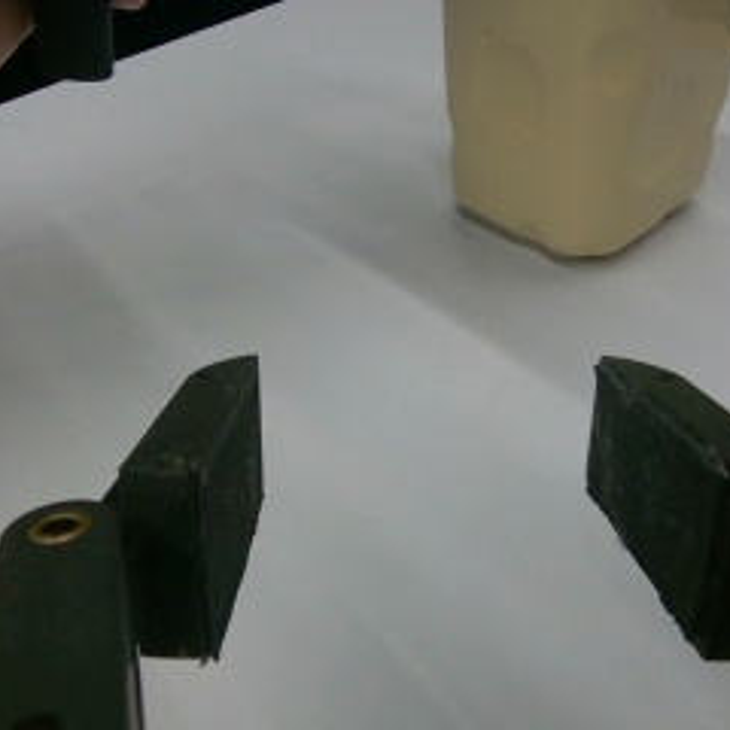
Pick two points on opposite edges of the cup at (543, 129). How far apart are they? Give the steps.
Real size ≈ 9.2 cm
Edges: (451, 129), (713, 129)
Size in pixels = 713 − 451 = 262 px
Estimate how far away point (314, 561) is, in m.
0.17
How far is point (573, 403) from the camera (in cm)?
20.1
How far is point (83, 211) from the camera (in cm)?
32.9
